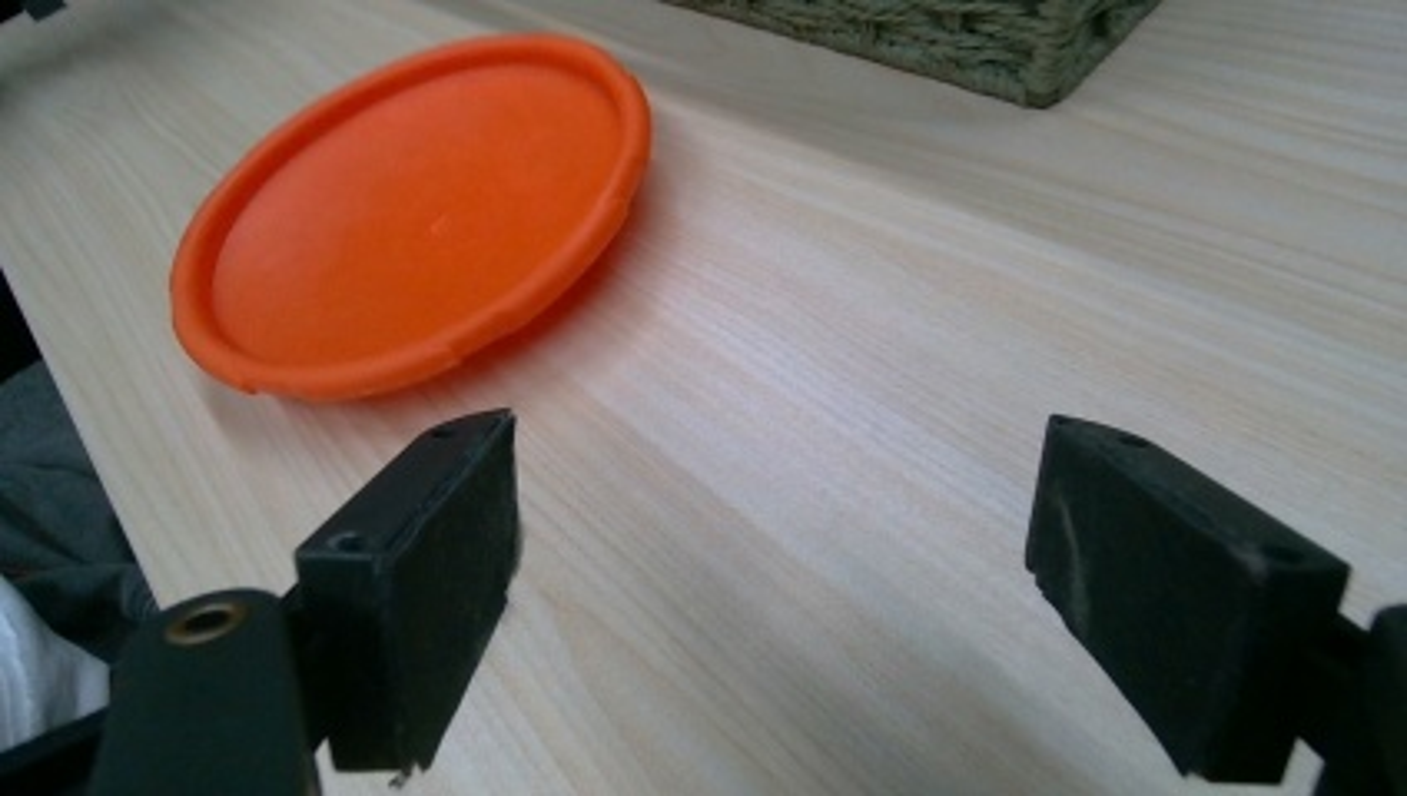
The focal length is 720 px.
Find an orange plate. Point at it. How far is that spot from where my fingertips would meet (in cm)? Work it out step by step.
Where the fingertips would meet: pixel (759, 439), depth ≈ 11.2 cm
Orange plate: pixel (413, 217), depth ≈ 23.1 cm
Forward = object depth - fingertip depth = 23.1 - 11.2 = 11.9 cm
Right of the fingertips ≈ -10.2 cm
Down from the fingertips ≈ -6.4 cm
Straight-line distance = √(forward² + right² + down²) = √(11.9² + (-10.2)² + (-6.4)²) = 16.9 cm
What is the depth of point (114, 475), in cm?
20.5
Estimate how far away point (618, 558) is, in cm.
15.5
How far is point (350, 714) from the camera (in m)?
0.065
